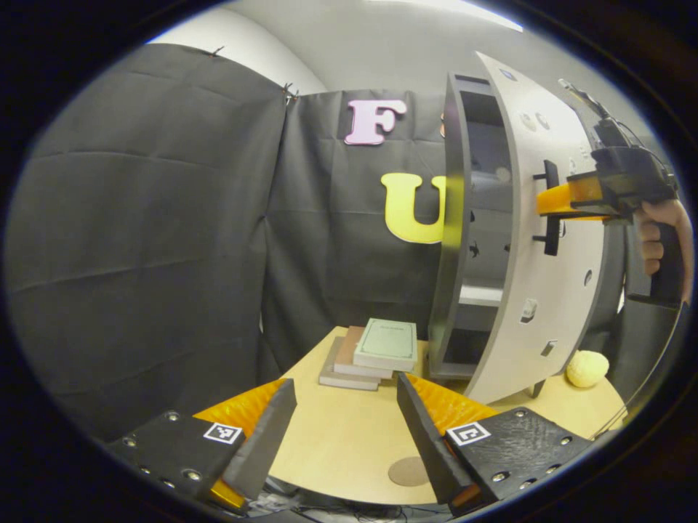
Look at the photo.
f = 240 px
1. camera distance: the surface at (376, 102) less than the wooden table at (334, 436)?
No
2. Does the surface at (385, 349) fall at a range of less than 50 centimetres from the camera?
No
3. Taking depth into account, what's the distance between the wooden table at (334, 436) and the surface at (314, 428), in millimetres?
I get 51 millimetres.
